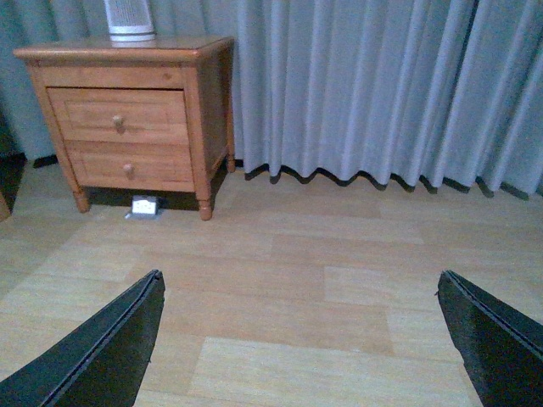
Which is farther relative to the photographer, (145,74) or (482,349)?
(145,74)

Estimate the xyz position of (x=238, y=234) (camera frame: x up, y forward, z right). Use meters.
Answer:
(-0.082, 1.029, -0.100)

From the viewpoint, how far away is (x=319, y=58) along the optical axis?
3.389 ft

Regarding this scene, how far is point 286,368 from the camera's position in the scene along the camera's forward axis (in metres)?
0.66

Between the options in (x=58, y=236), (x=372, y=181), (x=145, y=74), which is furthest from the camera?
(x=372, y=181)

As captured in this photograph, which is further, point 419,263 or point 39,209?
point 39,209

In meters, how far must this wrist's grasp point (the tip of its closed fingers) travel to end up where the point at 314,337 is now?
0.68

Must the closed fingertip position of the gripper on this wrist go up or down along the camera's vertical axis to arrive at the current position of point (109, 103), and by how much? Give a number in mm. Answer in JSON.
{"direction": "up", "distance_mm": 295}

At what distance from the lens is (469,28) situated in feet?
3.12

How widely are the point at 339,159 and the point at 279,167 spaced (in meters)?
0.22

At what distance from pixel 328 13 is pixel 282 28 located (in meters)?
0.14

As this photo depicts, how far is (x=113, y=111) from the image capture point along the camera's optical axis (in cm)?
88.4

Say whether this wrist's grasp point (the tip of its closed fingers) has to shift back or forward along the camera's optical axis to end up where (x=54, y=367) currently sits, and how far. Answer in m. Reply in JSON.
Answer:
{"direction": "back", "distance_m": 0.037}

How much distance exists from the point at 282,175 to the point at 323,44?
50.5 cm

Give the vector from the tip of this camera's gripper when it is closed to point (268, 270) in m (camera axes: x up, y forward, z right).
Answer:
(-0.145, 0.795, -0.016)

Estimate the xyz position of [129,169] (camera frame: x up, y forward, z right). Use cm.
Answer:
(10.8, 94.9, -40.1)

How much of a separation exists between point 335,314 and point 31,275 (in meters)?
0.78

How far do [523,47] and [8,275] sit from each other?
1520mm

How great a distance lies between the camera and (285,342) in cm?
70.6

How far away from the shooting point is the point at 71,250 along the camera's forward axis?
95.2cm

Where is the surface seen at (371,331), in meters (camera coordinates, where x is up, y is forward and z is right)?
(-0.269, 0.732, 0.216)

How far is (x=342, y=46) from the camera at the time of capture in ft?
3.40

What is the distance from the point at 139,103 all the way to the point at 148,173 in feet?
0.65

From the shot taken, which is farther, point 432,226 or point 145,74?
point 432,226

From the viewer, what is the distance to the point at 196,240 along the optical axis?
1002 millimetres

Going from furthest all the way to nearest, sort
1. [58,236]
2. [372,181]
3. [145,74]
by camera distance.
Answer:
[372,181], [58,236], [145,74]

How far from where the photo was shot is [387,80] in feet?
3.51
